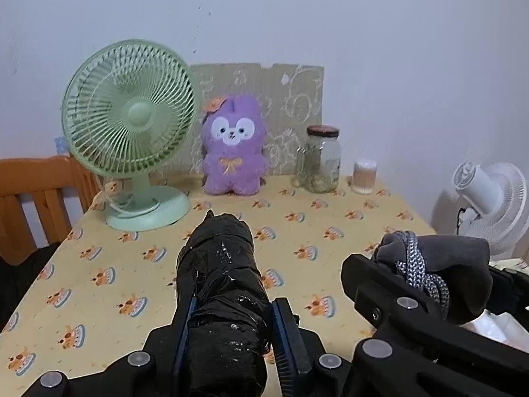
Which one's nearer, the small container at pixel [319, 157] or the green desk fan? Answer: The green desk fan.
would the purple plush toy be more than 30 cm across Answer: No.
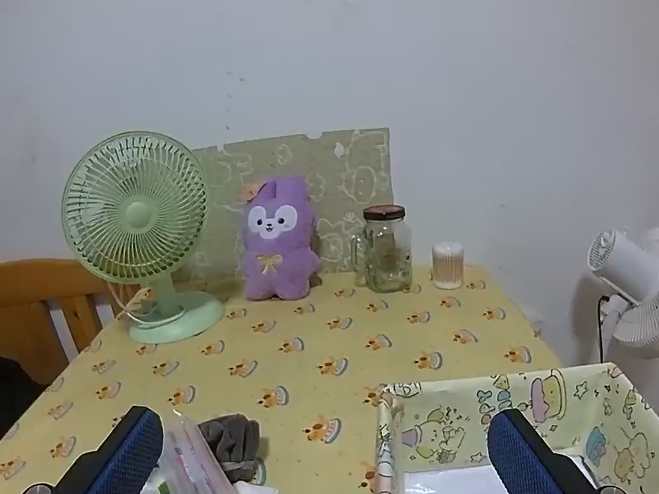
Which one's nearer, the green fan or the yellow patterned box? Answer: The yellow patterned box.
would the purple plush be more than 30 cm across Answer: No.
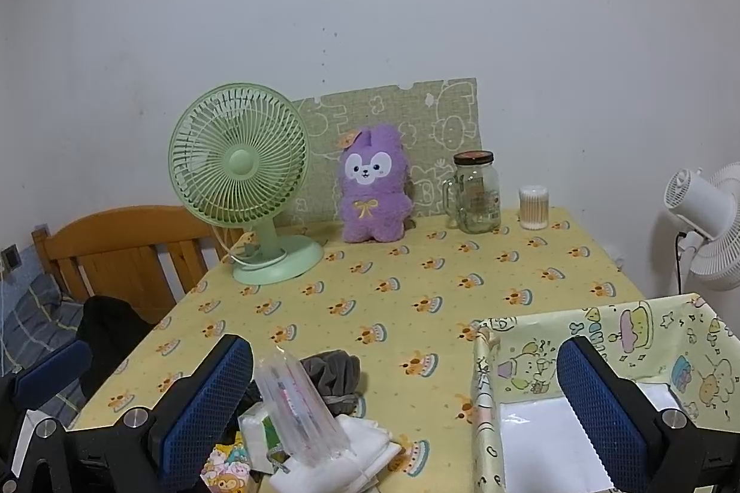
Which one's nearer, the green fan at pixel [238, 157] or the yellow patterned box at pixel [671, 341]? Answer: The yellow patterned box.
